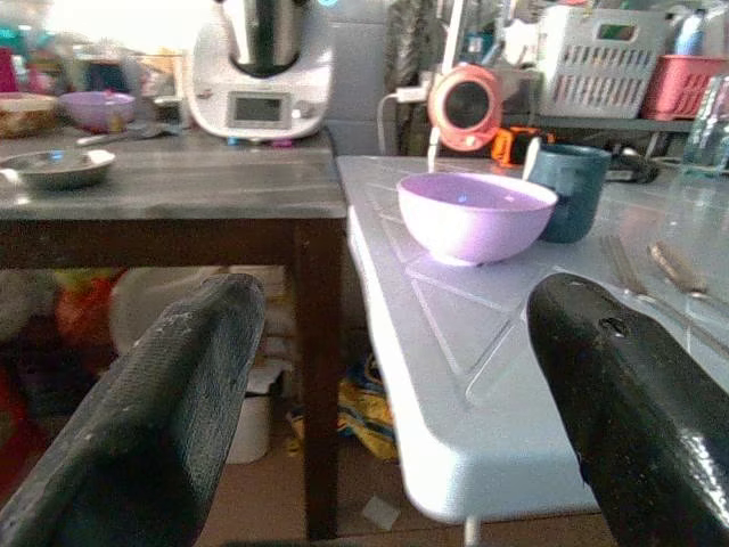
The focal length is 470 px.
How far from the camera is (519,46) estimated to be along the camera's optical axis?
3.161 feet

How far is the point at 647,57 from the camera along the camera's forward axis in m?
0.882

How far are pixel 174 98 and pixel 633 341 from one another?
1145 millimetres

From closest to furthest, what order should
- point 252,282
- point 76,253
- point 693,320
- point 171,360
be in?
point 171,360, point 252,282, point 693,320, point 76,253

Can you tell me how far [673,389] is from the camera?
6.2cm

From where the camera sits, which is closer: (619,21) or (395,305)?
(395,305)

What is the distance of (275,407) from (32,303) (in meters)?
0.674

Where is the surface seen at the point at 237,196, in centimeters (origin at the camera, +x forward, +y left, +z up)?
(59.9, 16.9, 9.7)

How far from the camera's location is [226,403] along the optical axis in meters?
0.079

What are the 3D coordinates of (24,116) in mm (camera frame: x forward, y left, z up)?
(869, 647, 291)

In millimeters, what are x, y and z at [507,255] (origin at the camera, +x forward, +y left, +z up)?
(398, -119, 13)

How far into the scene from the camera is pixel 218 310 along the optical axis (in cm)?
7.8

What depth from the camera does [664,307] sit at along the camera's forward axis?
35.6 cm

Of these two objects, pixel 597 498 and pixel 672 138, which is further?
pixel 672 138

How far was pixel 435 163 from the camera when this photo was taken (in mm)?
858

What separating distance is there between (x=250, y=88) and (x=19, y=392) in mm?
819

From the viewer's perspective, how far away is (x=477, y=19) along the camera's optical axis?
105.9 centimetres

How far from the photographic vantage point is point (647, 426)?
0.200 feet

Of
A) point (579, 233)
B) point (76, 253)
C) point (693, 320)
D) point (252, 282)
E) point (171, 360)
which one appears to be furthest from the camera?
point (76, 253)

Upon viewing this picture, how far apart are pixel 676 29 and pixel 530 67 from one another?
10.60 inches

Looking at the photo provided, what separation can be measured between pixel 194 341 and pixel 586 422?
2.52 inches

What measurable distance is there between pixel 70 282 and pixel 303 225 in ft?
2.694

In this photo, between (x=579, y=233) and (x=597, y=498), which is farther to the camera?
(x=579, y=233)
